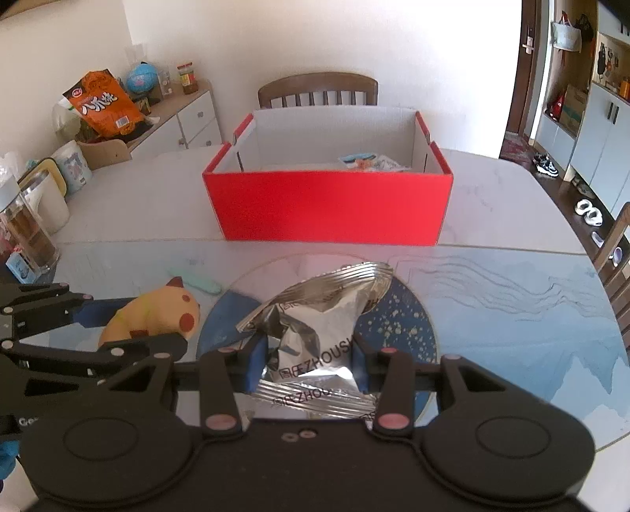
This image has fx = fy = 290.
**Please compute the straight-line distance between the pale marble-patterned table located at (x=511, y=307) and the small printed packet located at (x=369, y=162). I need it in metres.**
Roughly 0.270 m

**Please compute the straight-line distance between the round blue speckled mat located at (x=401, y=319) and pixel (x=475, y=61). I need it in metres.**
Roughly 1.138 m

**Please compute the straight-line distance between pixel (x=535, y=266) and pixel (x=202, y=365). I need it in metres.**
Roughly 0.412 m

